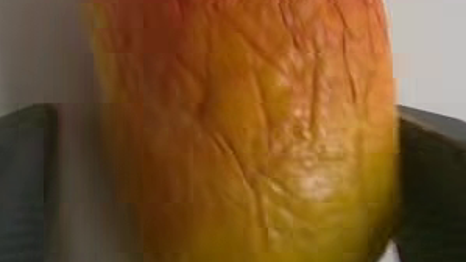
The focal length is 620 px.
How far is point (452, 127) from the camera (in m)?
0.080
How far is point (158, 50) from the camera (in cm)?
7.3
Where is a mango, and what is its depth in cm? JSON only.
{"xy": [228, 38], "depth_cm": 7.1}
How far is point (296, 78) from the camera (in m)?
0.070
